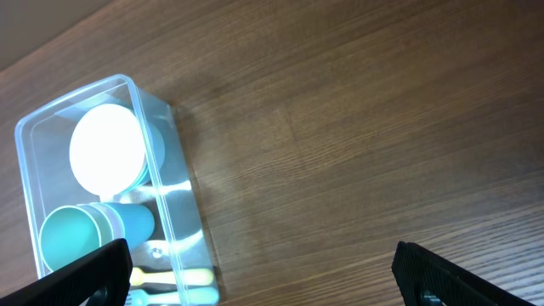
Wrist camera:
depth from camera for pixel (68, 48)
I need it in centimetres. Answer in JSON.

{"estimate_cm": 46.7}

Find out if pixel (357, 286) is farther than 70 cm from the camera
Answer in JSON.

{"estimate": false}

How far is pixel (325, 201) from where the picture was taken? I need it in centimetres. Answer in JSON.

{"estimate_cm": 35.0}

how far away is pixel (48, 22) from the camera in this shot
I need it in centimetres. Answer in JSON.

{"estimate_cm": 45.7}

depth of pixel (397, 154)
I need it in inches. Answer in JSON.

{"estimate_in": 13.2}

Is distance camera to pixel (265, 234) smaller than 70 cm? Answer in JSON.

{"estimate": true}

